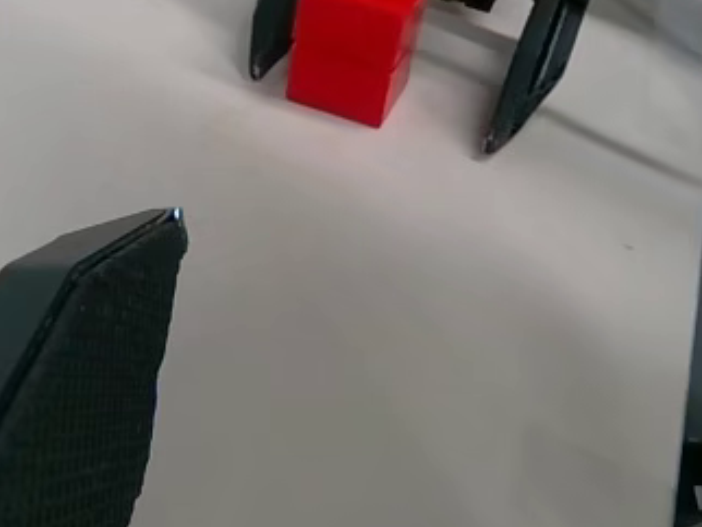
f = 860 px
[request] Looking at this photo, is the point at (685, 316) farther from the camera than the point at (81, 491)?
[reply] Yes.
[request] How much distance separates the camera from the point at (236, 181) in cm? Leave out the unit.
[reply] 22.7
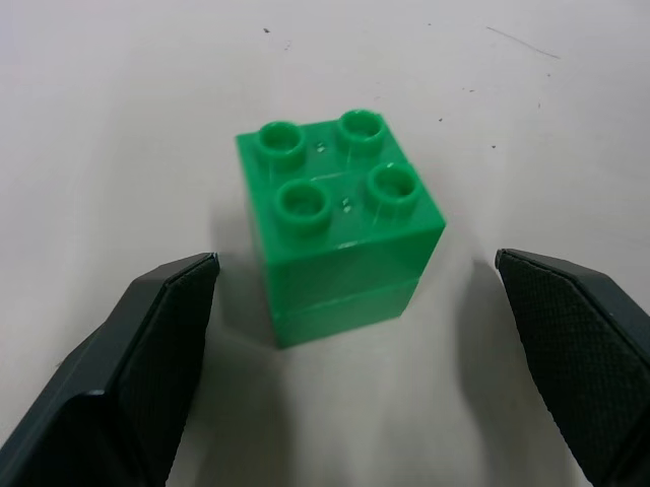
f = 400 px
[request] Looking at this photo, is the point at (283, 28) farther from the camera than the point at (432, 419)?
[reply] Yes.
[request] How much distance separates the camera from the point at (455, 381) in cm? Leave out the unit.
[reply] 8.6
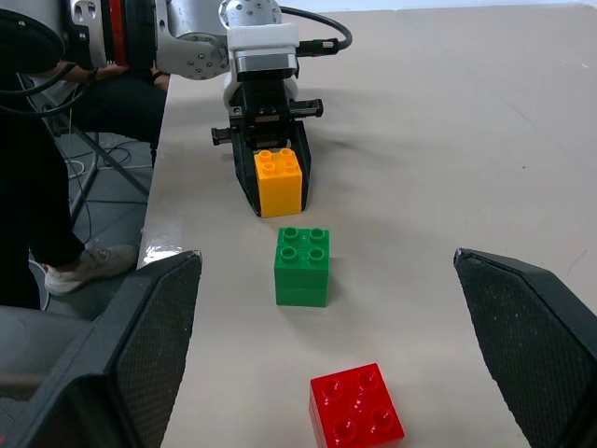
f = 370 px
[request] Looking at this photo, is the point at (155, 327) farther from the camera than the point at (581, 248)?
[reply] No.
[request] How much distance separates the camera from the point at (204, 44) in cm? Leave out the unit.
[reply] 29.1
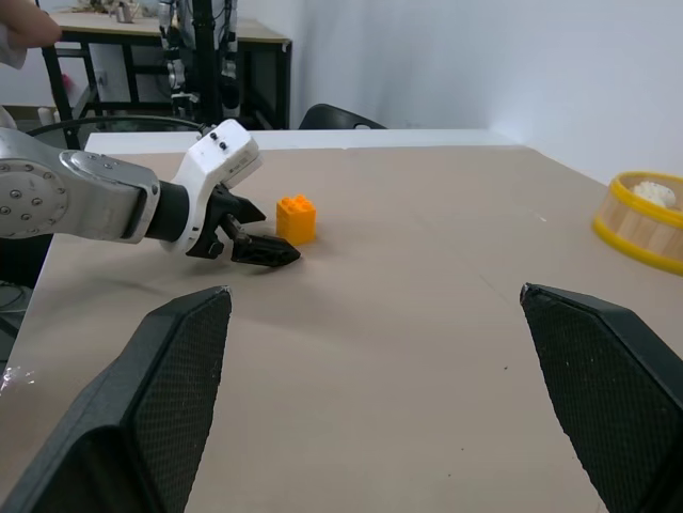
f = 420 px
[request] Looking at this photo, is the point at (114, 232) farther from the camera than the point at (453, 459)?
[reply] Yes.
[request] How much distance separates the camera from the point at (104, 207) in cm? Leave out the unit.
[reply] 28.9
